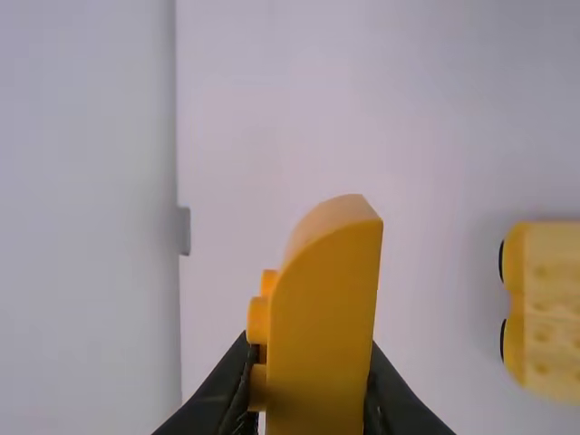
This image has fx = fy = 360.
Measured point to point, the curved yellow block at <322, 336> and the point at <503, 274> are one hundred seventy-five millimetres apart.
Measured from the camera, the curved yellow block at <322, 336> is fifty-nine millimetres away.
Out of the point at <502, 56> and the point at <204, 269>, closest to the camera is the point at <502, 56>.
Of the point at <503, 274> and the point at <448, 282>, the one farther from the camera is the point at <448, 282>.
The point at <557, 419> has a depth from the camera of two hundred five millimetres.
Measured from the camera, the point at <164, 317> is five hundred six millimetres away.
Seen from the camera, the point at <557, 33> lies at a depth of one hundred ninety-seven millimetres.
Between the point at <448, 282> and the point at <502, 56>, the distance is one hundred forty-eight millimetres.
